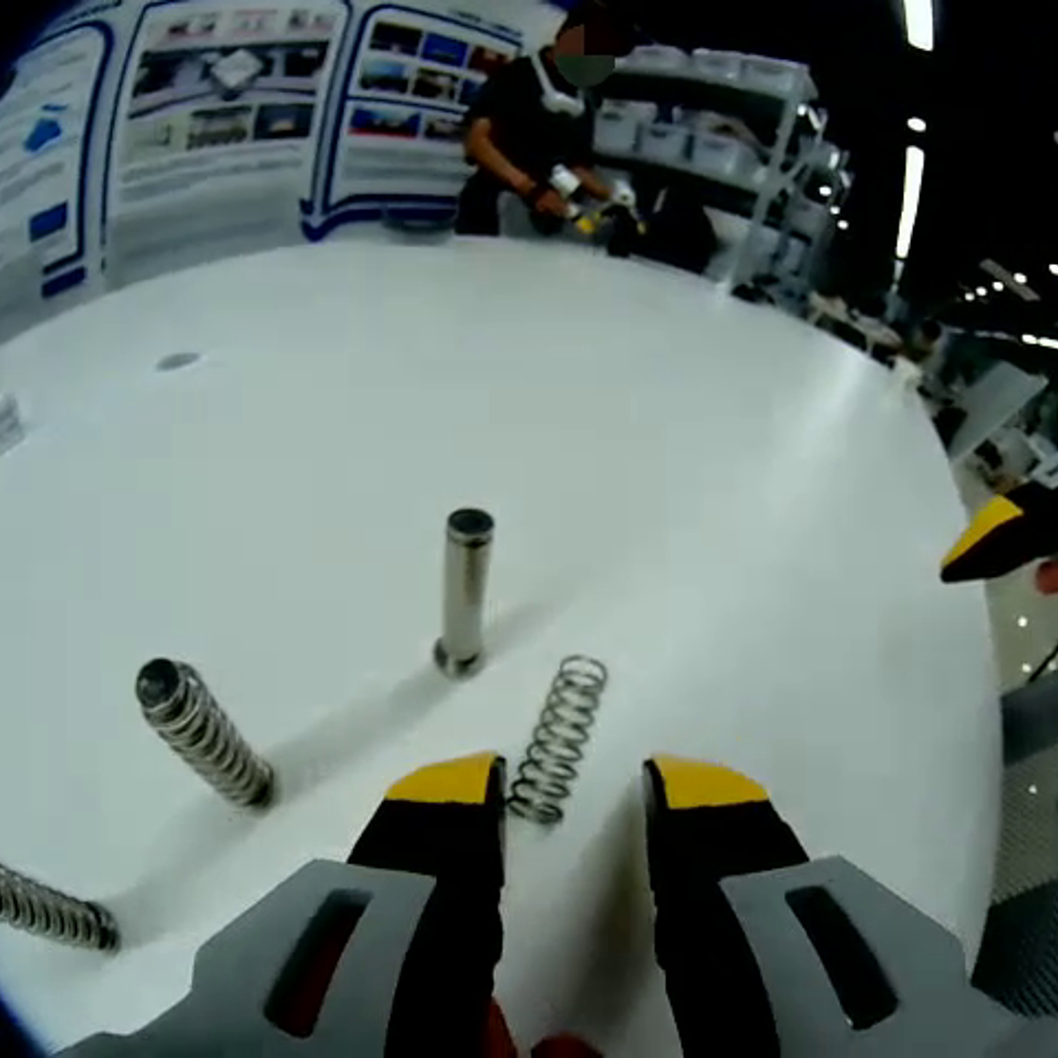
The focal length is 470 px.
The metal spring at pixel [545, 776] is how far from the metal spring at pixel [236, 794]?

approximately 8.6 cm

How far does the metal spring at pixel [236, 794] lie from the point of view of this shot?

approximately 8.4 cm

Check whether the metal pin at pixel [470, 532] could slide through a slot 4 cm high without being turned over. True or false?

false

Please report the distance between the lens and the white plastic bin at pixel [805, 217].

approximately 226.3 cm

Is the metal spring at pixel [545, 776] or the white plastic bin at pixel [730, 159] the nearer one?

the metal spring

